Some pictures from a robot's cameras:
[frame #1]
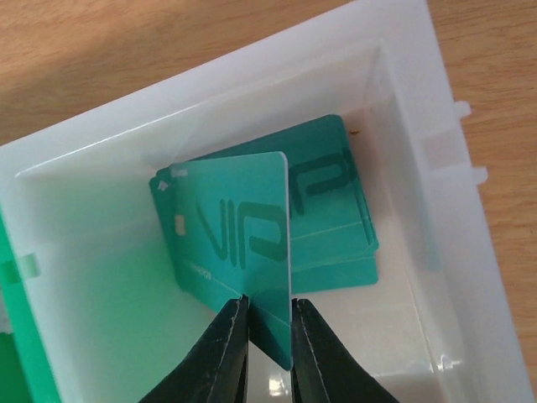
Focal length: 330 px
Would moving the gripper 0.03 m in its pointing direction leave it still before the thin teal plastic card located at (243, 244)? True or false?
False

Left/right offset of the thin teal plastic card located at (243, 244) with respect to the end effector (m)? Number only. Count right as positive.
-0.008

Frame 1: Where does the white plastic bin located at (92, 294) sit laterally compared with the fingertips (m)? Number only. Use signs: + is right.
-0.057

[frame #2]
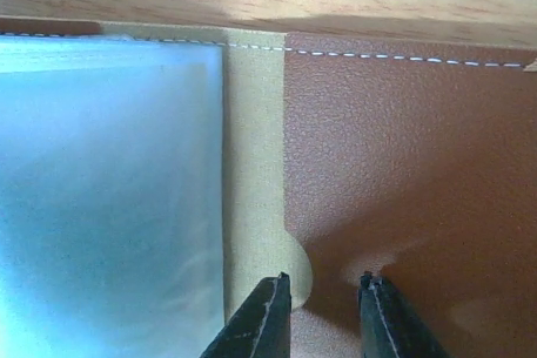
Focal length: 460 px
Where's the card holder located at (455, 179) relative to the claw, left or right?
right

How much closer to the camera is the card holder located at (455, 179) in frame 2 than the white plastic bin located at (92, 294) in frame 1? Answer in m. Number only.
0.020

